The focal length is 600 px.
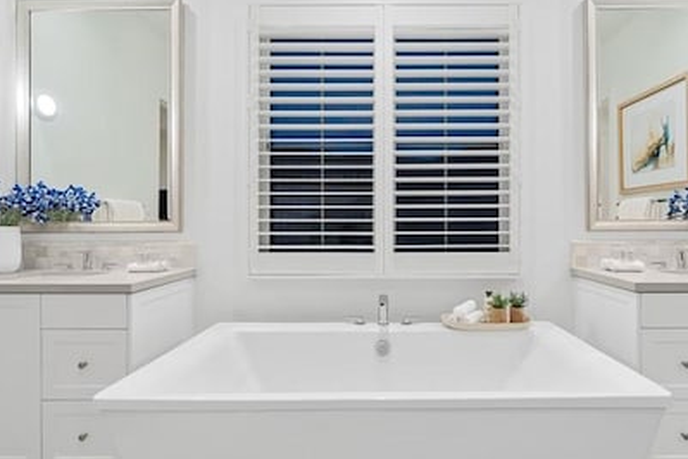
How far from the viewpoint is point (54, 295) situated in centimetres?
242

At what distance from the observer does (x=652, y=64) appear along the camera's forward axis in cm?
284

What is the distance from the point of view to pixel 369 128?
288cm

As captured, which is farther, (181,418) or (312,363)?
(312,363)

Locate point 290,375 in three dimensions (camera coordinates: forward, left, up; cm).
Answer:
(271, 23, -65)

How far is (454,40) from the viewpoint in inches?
113

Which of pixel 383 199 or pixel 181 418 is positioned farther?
pixel 383 199

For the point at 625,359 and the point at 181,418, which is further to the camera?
the point at 625,359

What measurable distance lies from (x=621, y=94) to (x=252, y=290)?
2.05 meters

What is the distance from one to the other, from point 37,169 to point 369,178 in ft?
5.35

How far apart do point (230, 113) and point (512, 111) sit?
4.52ft

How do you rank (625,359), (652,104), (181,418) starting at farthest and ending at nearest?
(652,104)
(625,359)
(181,418)

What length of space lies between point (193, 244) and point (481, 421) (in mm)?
1818

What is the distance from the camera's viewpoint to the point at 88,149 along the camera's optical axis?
3050 mm

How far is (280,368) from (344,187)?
890mm

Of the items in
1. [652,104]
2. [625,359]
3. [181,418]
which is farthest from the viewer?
[652,104]

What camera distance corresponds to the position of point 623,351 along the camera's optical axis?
2.38 m

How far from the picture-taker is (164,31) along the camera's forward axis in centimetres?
300

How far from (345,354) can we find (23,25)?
2.25m

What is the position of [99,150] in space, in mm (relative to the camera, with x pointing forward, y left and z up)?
(3053, 1197, 387)

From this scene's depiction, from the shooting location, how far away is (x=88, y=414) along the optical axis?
7.97ft

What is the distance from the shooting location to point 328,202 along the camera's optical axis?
2918 mm

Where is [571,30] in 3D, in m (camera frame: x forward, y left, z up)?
(2.89, -1.12, 0.98)
